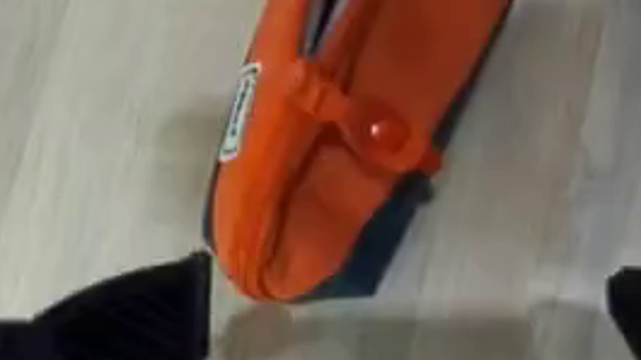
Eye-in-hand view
[request] Estimate how far from the lens pixel (218, 237) is. Measure in inches. Tell me briefly.
[reply] Seen from the camera, pixel (218, 237) lies at a depth of 12.2 inches.
[request] Distance of pixel (221, 180) from the lens in inches? Tell me briefly.
[reply] The distance between the lens and pixel (221, 180) is 12.3 inches.
[request] What's the z-distance of the bag near (376, 35) from the camera in inches? Tell me briefly.
[reply] The z-distance from the camera to the bag near (376, 35) is 11.7 inches.
[request] What distance separates pixel (371, 259) from the camera in inches? Tell me briefly.
[reply] Seen from the camera, pixel (371, 259) lies at a depth of 13.4 inches.
[request] Of pixel (407, 129) and pixel (122, 223), is the latter farther from the camera? Yes or no?
[reply] yes
[request] In this picture, how far from the camera is pixel (325, 201) in inches? Tell me briefly.
[reply] Looking through the camera, pixel (325, 201) is about 11.8 inches away.
[request] Tell me the distance from the viewpoint to pixel (267, 250). Measure in inches. Tell me briefly.
[reply] The camera sees pixel (267, 250) at a depth of 11.8 inches.
